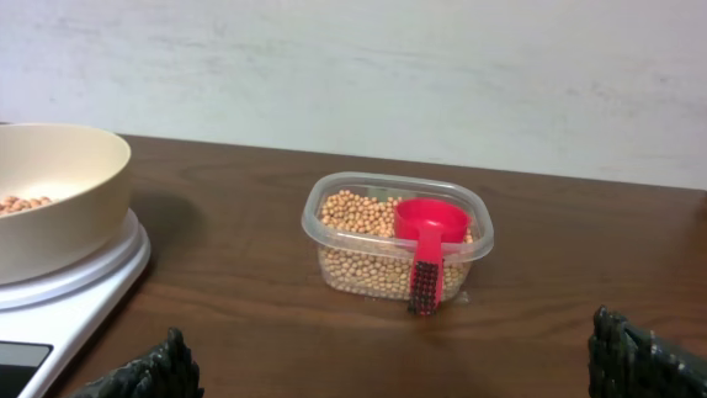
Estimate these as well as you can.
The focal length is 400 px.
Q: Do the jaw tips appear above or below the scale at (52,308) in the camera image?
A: below
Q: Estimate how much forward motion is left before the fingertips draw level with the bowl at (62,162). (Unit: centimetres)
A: 27.0 cm
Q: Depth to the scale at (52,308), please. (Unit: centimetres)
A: 27.6 cm
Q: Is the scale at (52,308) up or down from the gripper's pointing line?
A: down
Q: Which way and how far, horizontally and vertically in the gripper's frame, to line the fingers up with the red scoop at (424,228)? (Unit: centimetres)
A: 3.3 cm to the right, 6.7 cm down
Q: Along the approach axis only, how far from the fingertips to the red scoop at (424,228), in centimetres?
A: 21.4 cm
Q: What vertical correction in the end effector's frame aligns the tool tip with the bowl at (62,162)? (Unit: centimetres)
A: 2.9 cm down
